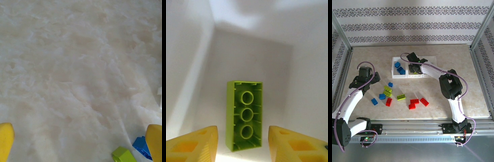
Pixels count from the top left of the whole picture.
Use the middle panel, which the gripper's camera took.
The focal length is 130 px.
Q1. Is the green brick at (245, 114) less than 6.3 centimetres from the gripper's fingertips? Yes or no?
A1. yes

